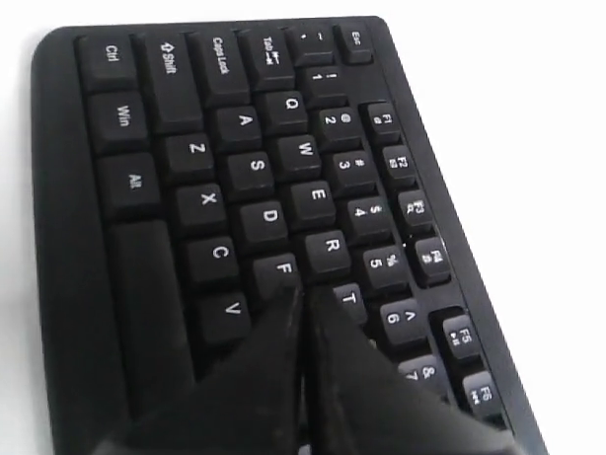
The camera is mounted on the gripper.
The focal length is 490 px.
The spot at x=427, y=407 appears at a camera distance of 6.7 centimeters.
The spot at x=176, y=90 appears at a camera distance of 17.1 centimeters.
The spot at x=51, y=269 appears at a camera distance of 14.7 centimeters.
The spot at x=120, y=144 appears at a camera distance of 16.0 centimeters.
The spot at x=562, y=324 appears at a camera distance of 21.2 centimeters.
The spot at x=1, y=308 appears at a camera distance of 15.0 centimeters.
